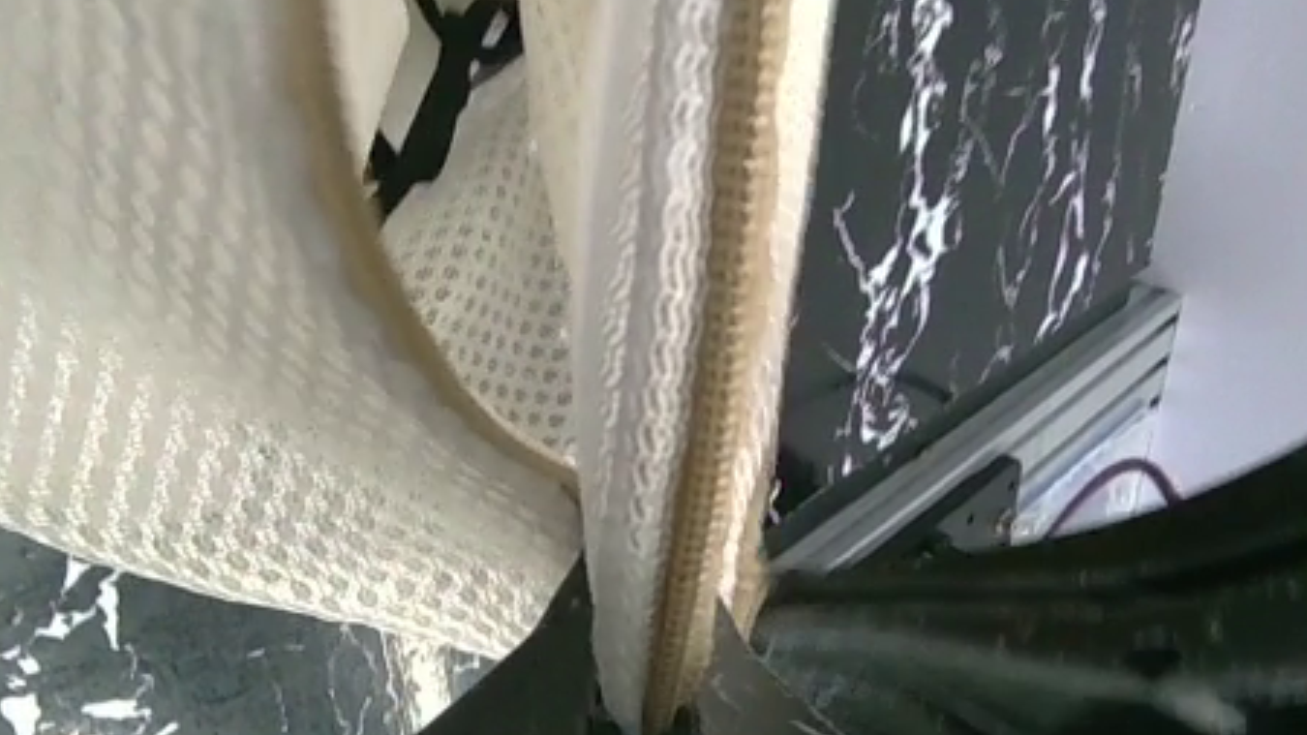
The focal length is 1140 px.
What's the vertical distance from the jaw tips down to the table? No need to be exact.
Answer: about 0.14 m
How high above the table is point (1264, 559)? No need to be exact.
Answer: about 0.19 m
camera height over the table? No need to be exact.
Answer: about 0.23 m
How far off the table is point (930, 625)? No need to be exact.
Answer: about 0.15 m
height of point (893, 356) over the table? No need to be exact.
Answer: about 0.00 m
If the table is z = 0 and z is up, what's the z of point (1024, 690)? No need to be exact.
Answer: about 0.17 m
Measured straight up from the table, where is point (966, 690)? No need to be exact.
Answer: about 0.16 m
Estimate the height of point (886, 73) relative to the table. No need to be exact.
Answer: about 0.00 m
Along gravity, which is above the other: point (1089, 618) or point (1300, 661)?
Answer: point (1300, 661)
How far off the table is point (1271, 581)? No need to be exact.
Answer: about 0.20 m
